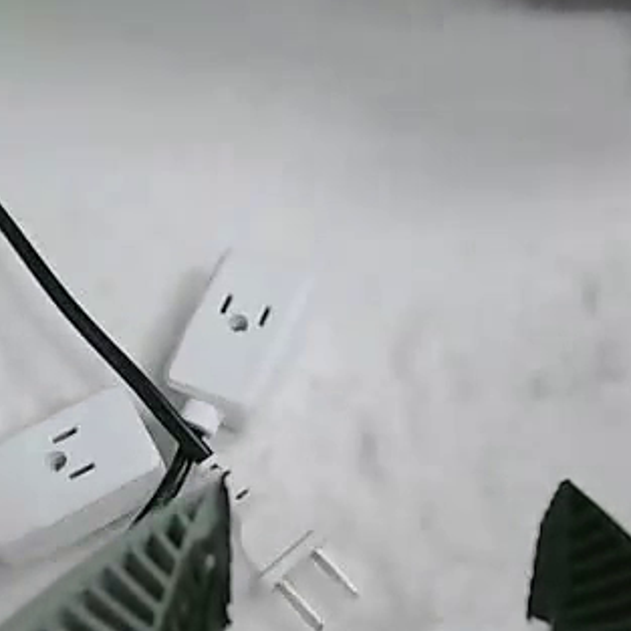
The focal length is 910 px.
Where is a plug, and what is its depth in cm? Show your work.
Position in the image: (83, 468)
Endpoints: (22, 431), (80, 540)
Size in pixels = sqrt((80 - 22)^2 + (540 - 431)^2) = 123 px
Real size ≈ 3.1 cm
Depth = focal length * real size / size in pixels = 910 * 3.1 / 123 = 22.9 cm
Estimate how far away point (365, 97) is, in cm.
29.5
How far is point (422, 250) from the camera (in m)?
0.272
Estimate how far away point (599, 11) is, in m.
0.304
